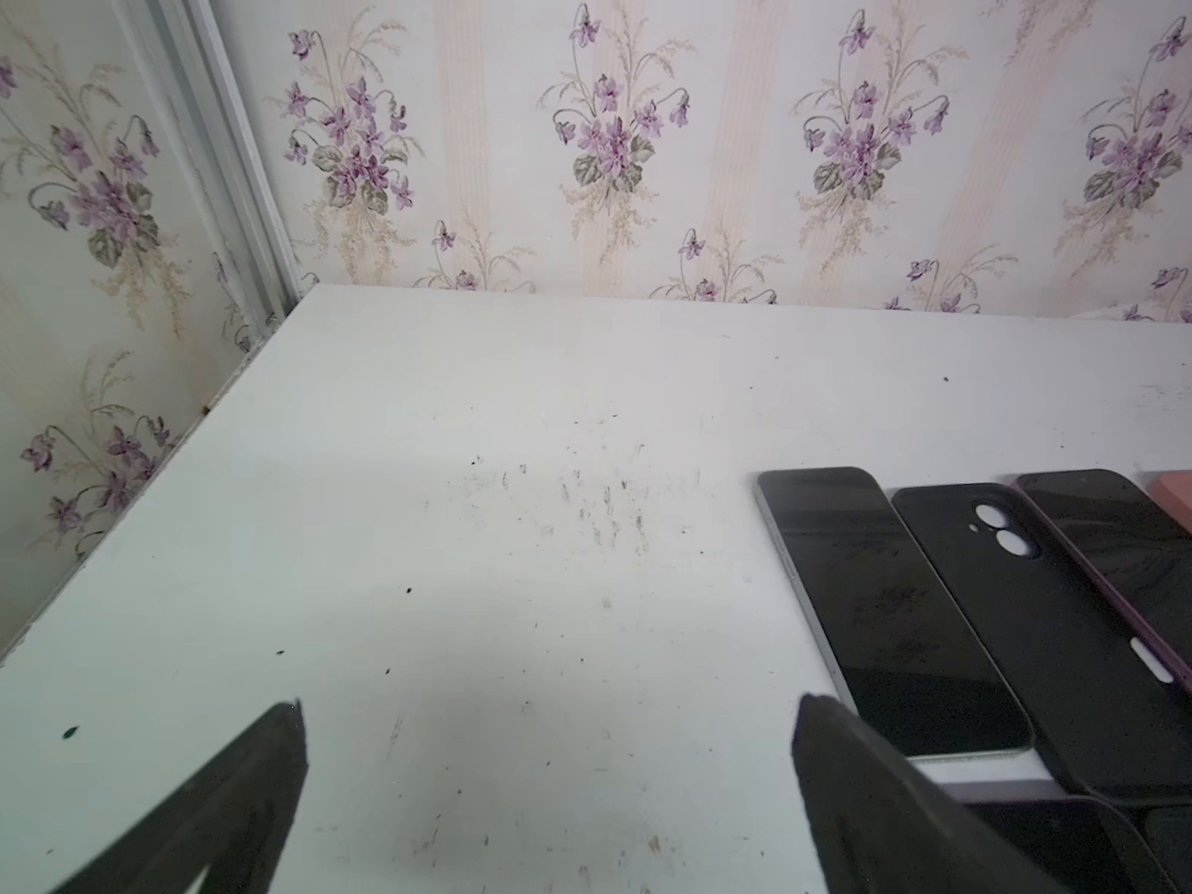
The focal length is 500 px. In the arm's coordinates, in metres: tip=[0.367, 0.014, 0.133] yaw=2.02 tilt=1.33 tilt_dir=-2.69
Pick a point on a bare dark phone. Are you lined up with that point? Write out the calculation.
Bare dark phone: at (915, 672)
Spot straight below the gripper: (558, 887)
Offset right in the picture: about 0.161 m
Offset up in the picture: about 0.067 m
Picture right, in the arm's axes = (cos(yaw), sin(yaw)) = (cos(2.02), sin(2.02)) = (-0.434, 0.901)
Picture up, in the arm's axes = (-sin(yaw), cos(yaw)) = (-0.901, -0.434)
Move = offset right * picture right + offset up * picture up = 0.161 * (-0.434, 0.901) + 0.067 * (-0.901, -0.434) = (-0.130, 0.116) m
Goal = tip + move = (0.367, 0.014) + (-0.130, 0.116) = (0.237, 0.130) m
Length of the move = sqrt((-0.130)^2 + 0.116^2) = 0.174 m
Lined up (within 0.02 m)? 0.174 >= 0.02, so no
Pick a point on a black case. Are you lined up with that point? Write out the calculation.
Black case: at (1128, 746)
Spot straight below the gripper: (558, 887)
Offset right in the picture: about 0.234 m
Offset up in the picture: about 0.038 m
Picture right, in the arm's axes = (cos(yaw), sin(yaw)) = (cos(2.02), sin(2.02)) = (-0.434, 0.901)
Picture up, in the arm's axes = (-sin(yaw), cos(yaw)) = (-0.901, -0.434)
Move = offset right * picture right + offset up * picture up = 0.234 * (-0.434, 0.901) + 0.038 * (-0.901, -0.434) = (-0.136, 0.194) m
Goal = tip + move = (0.367, 0.014) + (-0.136, 0.194) = (0.231, 0.208) m
Length of the move = sqrt((-0.136)^2 + 0.194^2) = 0.237 m
Lined up (within 0.02 m)? 0.237 >= 0.02, so no
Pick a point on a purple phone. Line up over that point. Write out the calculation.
Purple phone: at (1133, 556)
Spot straight below the gripper: (558, 887)
Offset right in the picture: about 0.310 m
Offset up in the picture: about 0.123 m
Picture right, in the arm's axes = (cos(yaw), sin(yaw)) = (cos(2.02), sin(2.02)) = (-0.434, 0.901)
Picture up, in the arm's axes = (-sin(yaw), cos(yaw)) = (-0.901, -0.434)
Move = offset right * picture right + offset up * picture up = 0.310 * (-0.434, 0.901) + 0.123 * (-0.901, -0.434) = (-0.245, 0.226) m
Goal = tip + move = (0.367, 0.014) + (-0.245, 0.226) = (0.122, 0.240) m
Length of the move = sqrt((-0.245)^2 + 0.226^2) = 0.333 m
Lined up before moving (within 0.02 m)? 0.333 >= 0.02, so no
